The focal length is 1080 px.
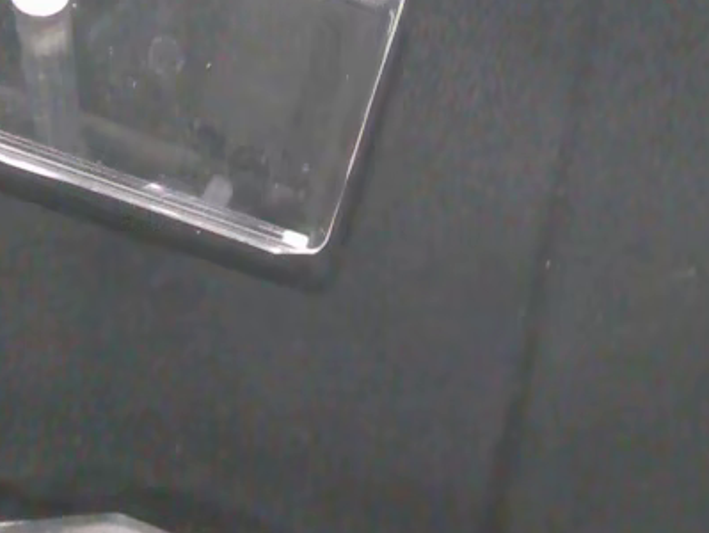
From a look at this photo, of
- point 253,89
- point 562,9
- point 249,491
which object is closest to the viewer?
point 249,491

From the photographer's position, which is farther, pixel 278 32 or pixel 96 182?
pixel 278 32

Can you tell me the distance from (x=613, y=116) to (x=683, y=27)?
0.046m

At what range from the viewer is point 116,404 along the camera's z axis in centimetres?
29.0

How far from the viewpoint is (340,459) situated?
0.980 feet

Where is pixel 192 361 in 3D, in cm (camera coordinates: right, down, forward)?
(-4.3, 2.5, 29.7)

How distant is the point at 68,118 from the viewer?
0.307m

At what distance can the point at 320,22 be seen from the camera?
1.090ft

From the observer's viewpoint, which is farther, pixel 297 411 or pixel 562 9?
pixel 562 9

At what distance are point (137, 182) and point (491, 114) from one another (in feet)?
0.362

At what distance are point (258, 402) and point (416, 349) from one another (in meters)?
0.047

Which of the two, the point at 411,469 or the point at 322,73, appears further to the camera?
the point at 322,73

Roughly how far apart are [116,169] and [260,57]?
0.181 feet

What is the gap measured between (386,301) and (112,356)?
3.02 inches

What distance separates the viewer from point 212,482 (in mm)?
290

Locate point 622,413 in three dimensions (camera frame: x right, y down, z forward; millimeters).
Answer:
(79, 43, 320)

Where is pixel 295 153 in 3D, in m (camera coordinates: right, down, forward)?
(-0.017, -0.033, 0.319)

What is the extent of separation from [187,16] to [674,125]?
160mm

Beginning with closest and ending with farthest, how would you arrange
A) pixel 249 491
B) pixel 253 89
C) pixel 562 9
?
pixel 249 491 < pixel 253 89 < pixel 562 9

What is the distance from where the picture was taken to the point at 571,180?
0.337 metres

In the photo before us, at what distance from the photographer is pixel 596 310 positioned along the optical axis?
32.7 cm

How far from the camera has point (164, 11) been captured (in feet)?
1.057

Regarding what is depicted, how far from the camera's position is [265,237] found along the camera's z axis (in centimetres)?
31.0
